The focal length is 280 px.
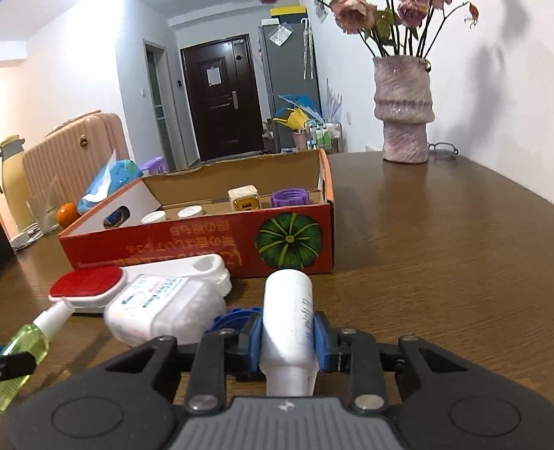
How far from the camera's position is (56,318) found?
17.8 centimetres

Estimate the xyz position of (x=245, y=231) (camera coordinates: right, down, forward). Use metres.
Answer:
(-0.027, 0.006, 0.245)

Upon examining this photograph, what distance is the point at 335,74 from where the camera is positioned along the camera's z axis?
199.0 centimetres

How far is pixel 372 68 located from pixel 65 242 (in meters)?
1.445

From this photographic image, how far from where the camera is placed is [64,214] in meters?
0.535

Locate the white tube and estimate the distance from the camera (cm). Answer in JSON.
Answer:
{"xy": [289, 319], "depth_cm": 12.3}

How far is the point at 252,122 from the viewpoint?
4641mm

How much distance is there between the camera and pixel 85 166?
565 mm

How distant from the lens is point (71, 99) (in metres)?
2.253

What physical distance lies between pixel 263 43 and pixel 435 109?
257.6 centimetres

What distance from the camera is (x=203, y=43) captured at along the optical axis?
13.041 ft

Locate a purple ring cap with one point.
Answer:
(289, 197)

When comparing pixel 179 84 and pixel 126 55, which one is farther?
pixel 179 84

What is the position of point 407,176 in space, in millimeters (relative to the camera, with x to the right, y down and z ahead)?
(246, -97, 492)

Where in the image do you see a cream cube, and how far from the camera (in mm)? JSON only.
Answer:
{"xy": [242, 200], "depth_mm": 395}

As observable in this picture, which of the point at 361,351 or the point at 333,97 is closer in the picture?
the point at 361,351

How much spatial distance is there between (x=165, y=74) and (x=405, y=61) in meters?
4.207

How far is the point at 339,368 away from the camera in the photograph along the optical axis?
8.8 cm

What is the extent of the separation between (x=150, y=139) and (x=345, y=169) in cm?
315.0
